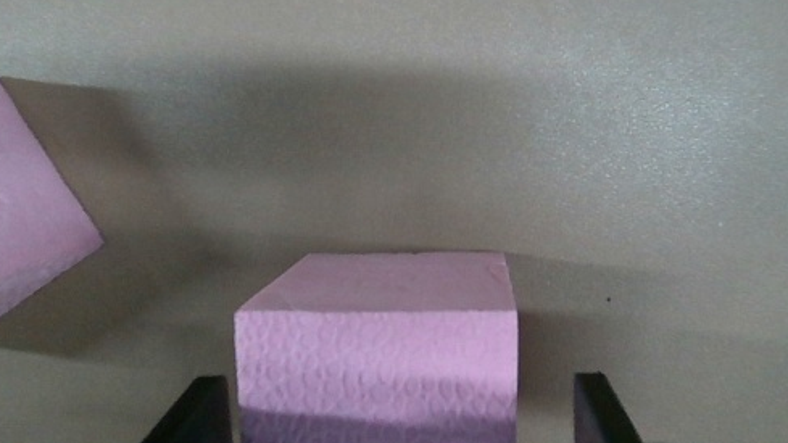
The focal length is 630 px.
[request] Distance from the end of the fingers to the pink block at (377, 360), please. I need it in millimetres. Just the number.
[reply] 34
